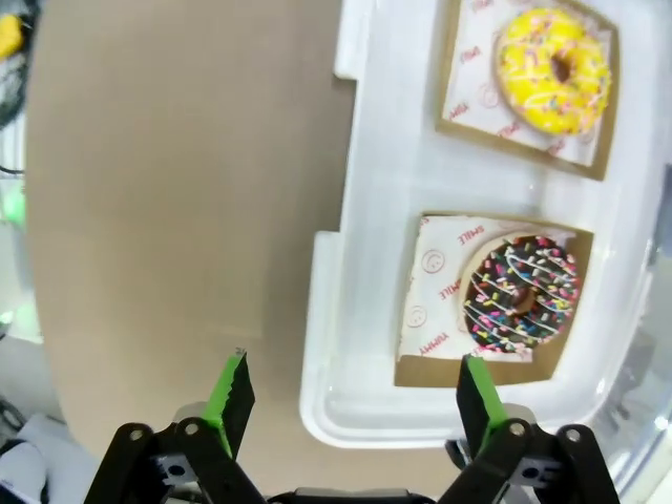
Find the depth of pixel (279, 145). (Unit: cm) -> 24.7 cm
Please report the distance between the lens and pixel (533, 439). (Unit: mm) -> 88 mm
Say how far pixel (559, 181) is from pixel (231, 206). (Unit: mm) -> 248 mm
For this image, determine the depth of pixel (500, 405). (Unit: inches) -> 4.1 in
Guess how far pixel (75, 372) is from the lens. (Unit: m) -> 0.297 m
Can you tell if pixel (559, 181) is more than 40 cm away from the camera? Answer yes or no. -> No
